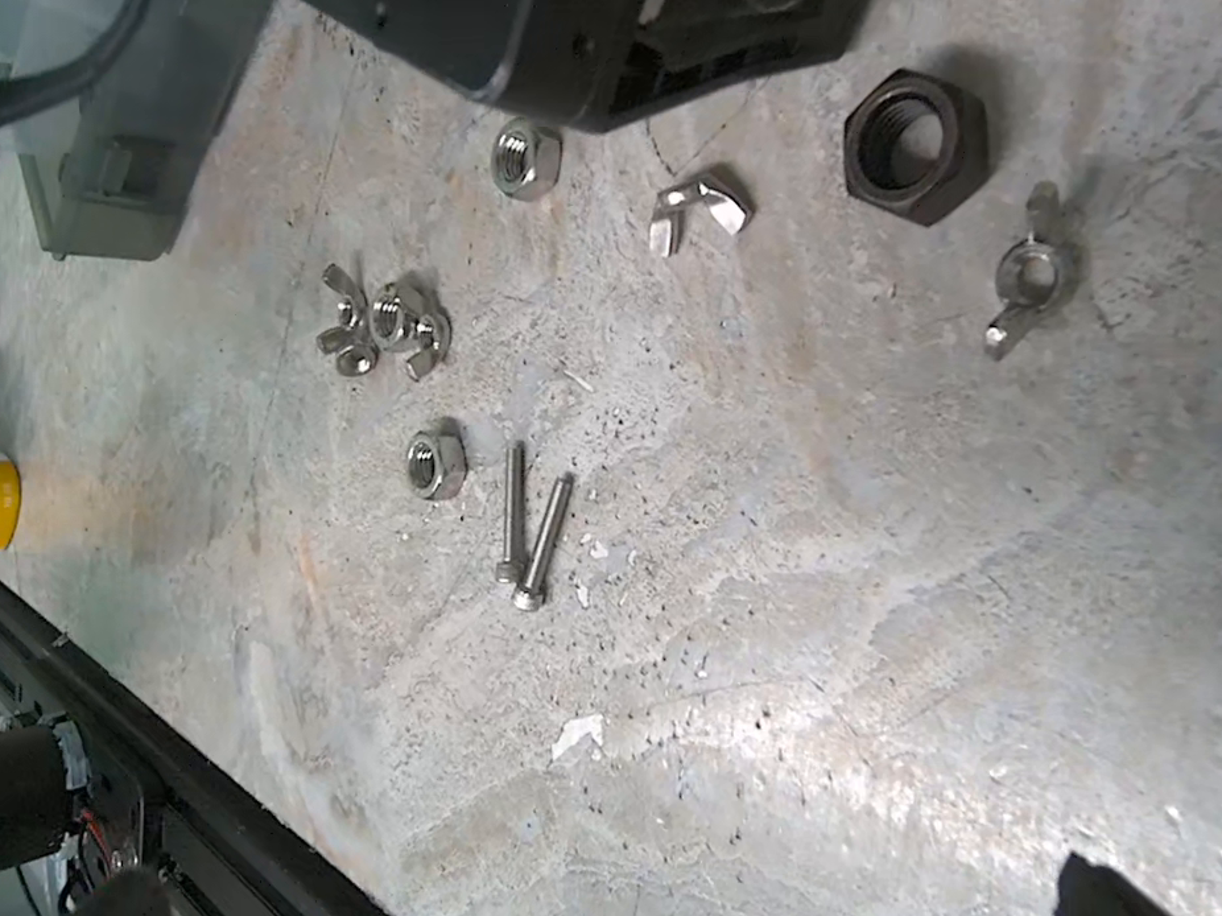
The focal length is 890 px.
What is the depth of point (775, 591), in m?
0.197
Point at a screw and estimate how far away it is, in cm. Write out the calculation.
Location: (556, 512)
Edges: (524, 609), (572, 485)
Span in the image = √((572 - 524)² + (609 - 485)²) = 133 px
Real span ≈ 3.5 cm
Distance = focal length · real span / span in the image = 890 · 3.5 / 133 = 23.4 cm
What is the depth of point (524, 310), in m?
0.254
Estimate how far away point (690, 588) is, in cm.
21.3
